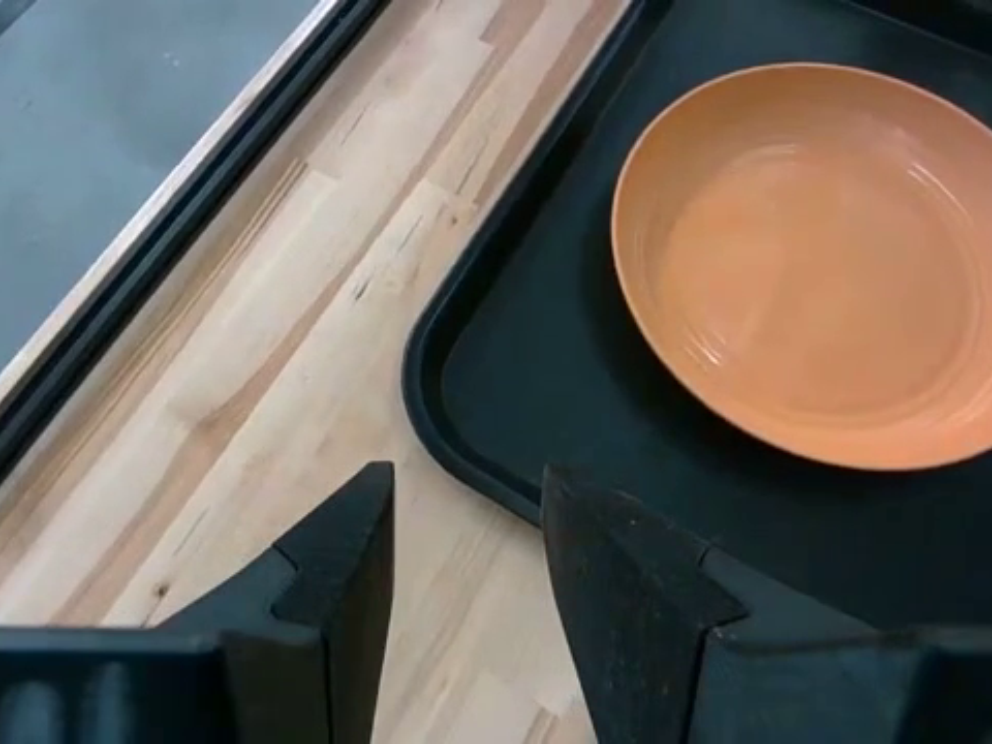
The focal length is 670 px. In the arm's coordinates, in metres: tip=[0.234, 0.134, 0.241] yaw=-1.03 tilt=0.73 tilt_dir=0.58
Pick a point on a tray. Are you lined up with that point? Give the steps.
Tray: at (538, 383)
Where the gripper would land if lowered straight down: (459, 596)
Gap right in the image: about 0.048 m
Gap up in the image: about 0.115 m
Image right, in the arm's axes = (cos(yaw), sin(yaw)) = (cos(-1.03), sin(-1.03)) = (0.515, -0.857)
Image up, in the arm's axes = (-sin(yaw), cos(yaw)) = (0.857, 0.515)
Move = gap right * image right + gap up * image up = 0.048 * (0.515, -0.857) + 0.115 * (0.857, 0.515) = (0.123, 0.018) m
Target = tip + move = (0.234, 0.134) + (0.123, 0.018) = (0.357, 0.152) m
Length of the move = sqrt(0.123^2 + 0.018^2) = 0.124 m
Lined up (within 0.02 m)? 0.124 >= 0.02, so no
